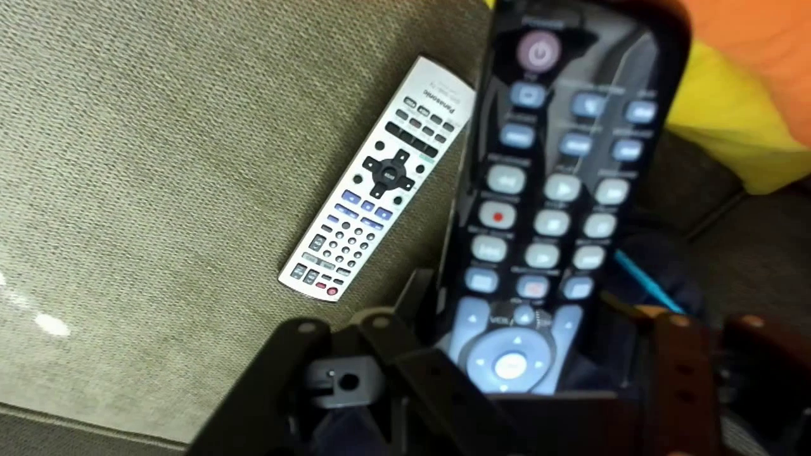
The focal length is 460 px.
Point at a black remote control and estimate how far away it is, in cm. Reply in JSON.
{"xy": [587, 56], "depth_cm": 10.9}
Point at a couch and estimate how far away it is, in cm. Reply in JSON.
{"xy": [190, 108], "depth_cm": 28.3}
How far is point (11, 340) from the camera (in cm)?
34.2
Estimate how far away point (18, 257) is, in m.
0.310
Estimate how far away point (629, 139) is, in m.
0.116
